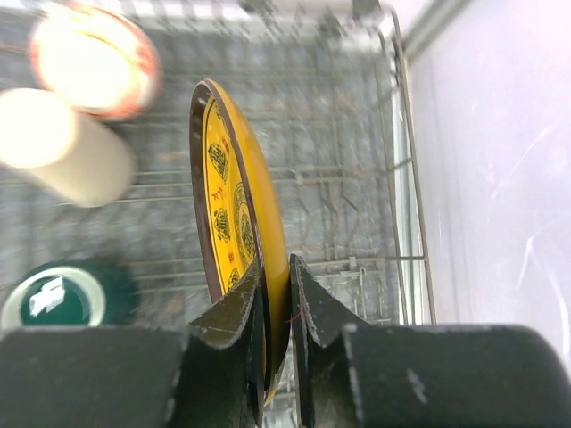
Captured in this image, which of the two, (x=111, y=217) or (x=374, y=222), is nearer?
(x=111, y=217)

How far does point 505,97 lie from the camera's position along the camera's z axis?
13.65 inches

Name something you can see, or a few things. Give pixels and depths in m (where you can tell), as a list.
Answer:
- grey wire dish rack [401,160]
- beige cup [58,147]: 0.261 m
- dark green mug [62,299]: 0.285 m
- yellow patterned plate [234,201]: 0.202 m
- red-and-white bowl [90,58]: 0.316 m

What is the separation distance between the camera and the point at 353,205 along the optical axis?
44.1cm

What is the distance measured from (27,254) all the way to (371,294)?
0.389m

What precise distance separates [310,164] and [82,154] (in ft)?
0.827

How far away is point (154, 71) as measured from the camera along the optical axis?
14.19 inches

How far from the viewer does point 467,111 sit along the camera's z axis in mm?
400

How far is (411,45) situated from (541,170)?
0.277 m

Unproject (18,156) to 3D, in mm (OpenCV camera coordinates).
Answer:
(-198, -44, 257)

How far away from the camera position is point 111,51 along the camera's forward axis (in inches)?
12.65

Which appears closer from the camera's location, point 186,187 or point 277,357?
point 277,357

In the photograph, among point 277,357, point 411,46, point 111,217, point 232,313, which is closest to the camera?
point 232,313

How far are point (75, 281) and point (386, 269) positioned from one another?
1.103 ft

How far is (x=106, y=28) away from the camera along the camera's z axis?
321 mm

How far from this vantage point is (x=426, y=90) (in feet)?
1.574

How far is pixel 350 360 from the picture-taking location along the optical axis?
1.23 inches

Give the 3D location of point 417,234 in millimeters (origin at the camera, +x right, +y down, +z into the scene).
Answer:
(171, 26, 446)
